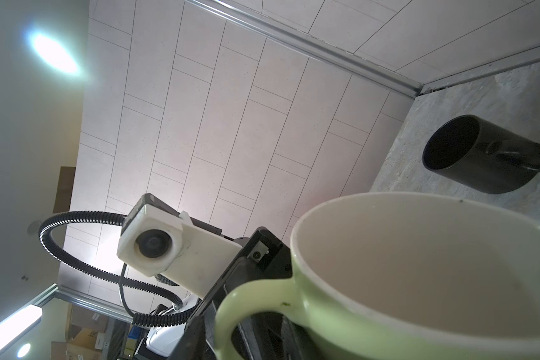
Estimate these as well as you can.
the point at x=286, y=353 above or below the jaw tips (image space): below
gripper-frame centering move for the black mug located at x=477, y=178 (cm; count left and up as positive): -33.6, -2.1
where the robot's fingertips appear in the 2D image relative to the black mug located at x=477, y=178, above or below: below
